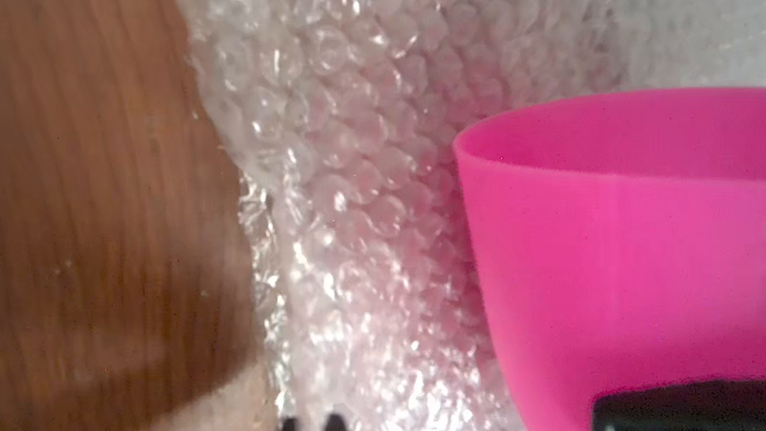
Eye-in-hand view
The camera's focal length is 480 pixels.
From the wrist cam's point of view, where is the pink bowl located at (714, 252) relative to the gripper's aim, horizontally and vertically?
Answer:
The in-plane displacement between the gripper axis and the pink bowl located at (714, 252) amounts to 57 millimeters to the right and 46 millimeters up.
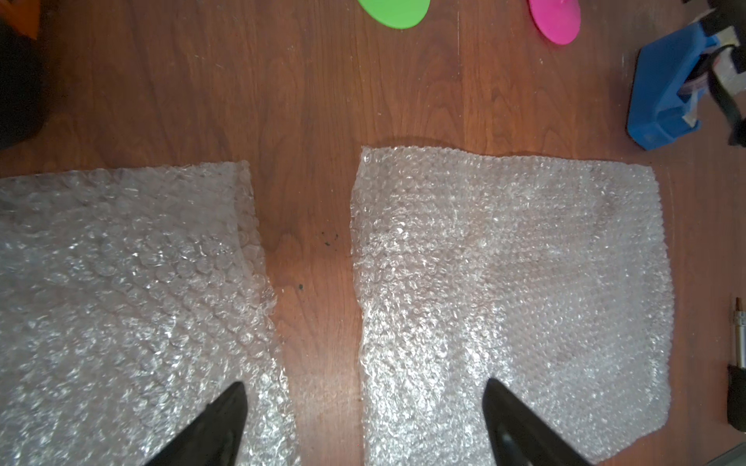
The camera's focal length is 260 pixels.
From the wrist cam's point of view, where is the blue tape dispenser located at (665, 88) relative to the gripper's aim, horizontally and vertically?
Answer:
The in-plane displacement between the gripper axis and the blue tape dispenser located at (665, 88) amounts to 319 millimeters to the right and 96 millimeters up.
